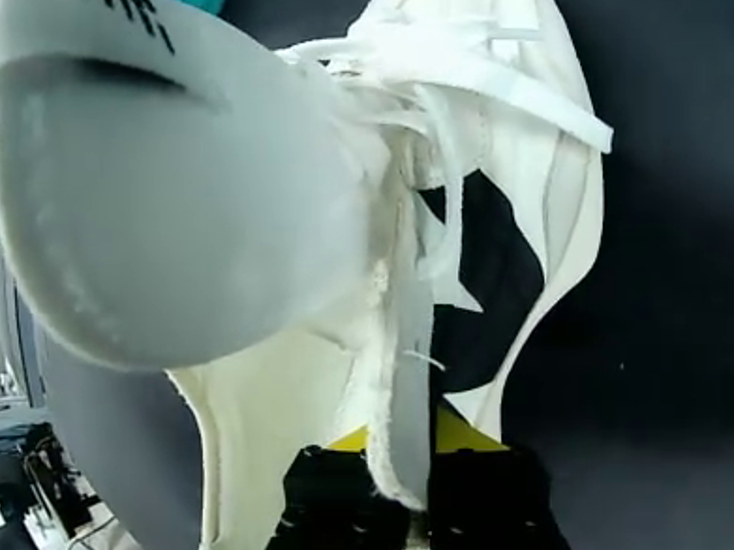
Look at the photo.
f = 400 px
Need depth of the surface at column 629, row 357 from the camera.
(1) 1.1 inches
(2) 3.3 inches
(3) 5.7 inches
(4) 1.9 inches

3

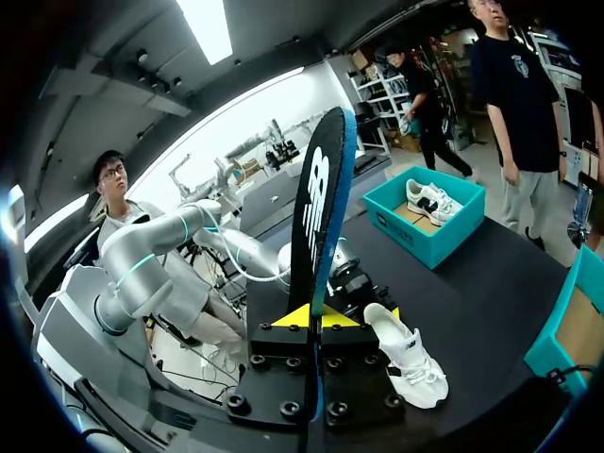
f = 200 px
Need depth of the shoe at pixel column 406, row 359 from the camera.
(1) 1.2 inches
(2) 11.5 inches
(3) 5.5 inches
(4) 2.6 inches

2

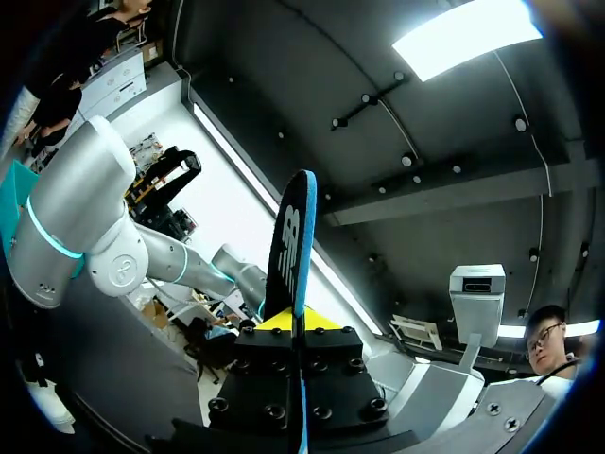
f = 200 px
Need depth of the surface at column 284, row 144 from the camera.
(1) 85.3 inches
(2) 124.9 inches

2

